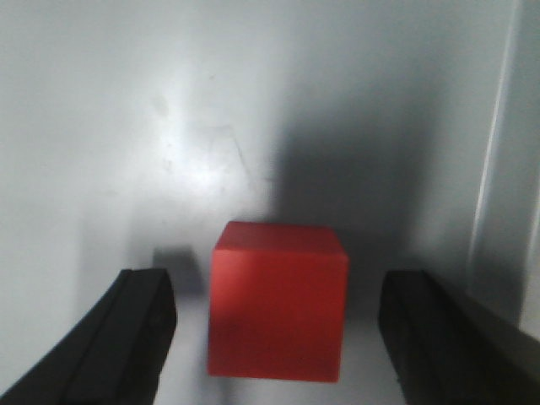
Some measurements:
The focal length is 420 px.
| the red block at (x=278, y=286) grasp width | 0.035m. |
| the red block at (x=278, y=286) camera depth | 0.110m. |
